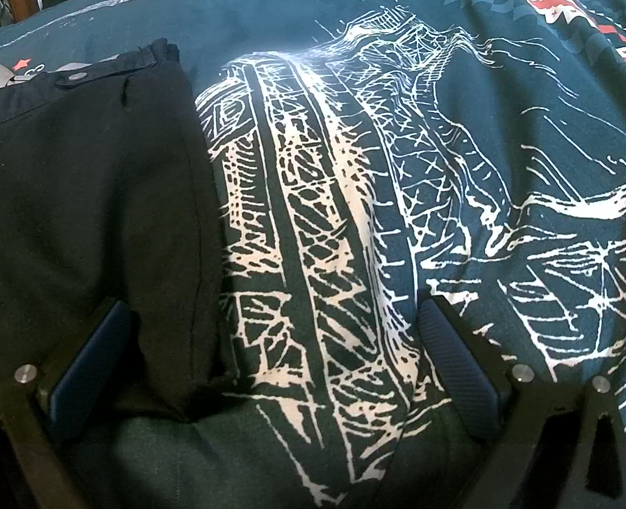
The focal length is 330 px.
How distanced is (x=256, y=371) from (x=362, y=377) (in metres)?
0.04

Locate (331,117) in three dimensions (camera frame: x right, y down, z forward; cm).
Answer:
(1.0, -6.3, 14.6)

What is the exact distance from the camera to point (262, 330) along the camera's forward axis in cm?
11.6

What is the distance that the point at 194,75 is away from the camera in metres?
0.18

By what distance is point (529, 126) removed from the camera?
0.13 metres

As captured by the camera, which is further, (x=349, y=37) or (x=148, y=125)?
(x=349, y=37)

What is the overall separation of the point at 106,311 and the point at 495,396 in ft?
0.34

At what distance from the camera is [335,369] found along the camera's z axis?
110mm

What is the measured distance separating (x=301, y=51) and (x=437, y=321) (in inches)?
7.40

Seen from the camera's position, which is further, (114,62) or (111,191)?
(114,62)

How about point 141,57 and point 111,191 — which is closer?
point 111,191

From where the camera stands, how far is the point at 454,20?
22.6 cm

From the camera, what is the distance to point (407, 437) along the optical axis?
96 mm

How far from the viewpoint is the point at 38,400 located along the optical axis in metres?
0.05

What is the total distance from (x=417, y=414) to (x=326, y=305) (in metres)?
0.05

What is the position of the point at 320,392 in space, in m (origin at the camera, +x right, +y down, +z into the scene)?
(0.003, 0.047, 0.107)

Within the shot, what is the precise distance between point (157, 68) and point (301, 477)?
0.23 meters

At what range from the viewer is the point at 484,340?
0.273ft

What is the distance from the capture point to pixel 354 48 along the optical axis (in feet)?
0.64

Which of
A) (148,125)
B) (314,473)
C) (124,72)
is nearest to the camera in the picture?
(314,473)

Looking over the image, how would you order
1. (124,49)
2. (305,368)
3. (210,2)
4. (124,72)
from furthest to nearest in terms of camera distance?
(210,2)
(124,49)
(124,72)
(305,368)

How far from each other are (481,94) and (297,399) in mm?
172

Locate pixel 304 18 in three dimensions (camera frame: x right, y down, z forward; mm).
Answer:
(-2, -207, 242)
